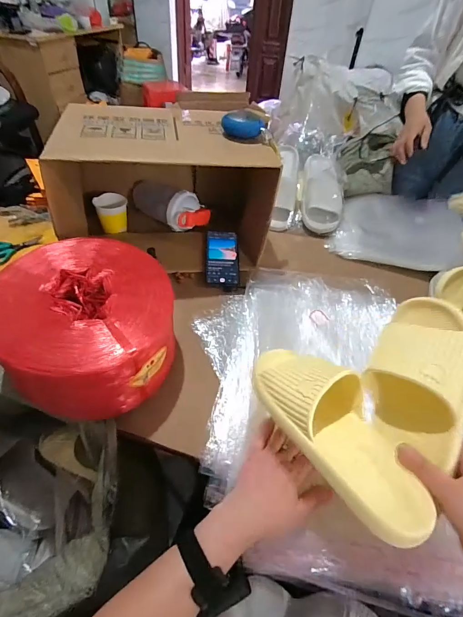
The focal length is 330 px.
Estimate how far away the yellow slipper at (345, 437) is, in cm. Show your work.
Opposite edges: (265, 352), (428, 538)
Real size across the view: about 29.6 cm
Apparent size = sqrt((428 - 265)^2 + (538 - 352)^2) = 247 px
Depth = focal length * real size / apparent size = 330 * 29.6 / 247 = 39.5 cm
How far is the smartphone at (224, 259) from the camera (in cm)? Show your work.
Opposite edges: (223, 232), (222, 287)
Real size across the view: about 12.5 cm
Apparent size = sqrt((223 - 222)^2 + (287 - 232)^2) = 55 px
Depth = focal length * real size / apparent size = 330 * 12.5 / 55 = 75.0 cm
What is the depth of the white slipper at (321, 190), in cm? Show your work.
Opposite edges: (321, 154), (321, 236)
Real size across the view: about 22.9 cm
Apparent size = 236 - 154 = 82 px
Depth = focal length * real size / apparent size = 330 * 22.9 / 82 = 92.2 cm
